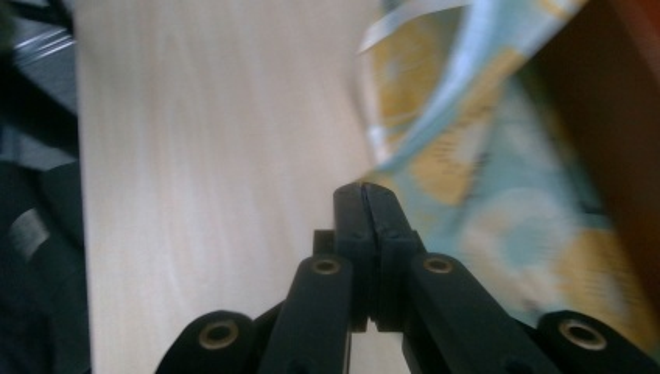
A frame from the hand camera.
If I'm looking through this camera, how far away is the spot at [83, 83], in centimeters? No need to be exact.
21 centimeters
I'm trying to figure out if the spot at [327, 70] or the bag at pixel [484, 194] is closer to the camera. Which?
The bag at pixel [484, 194]
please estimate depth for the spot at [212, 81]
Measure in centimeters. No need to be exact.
19 centimeters
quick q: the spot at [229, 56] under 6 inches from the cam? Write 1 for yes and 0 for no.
0
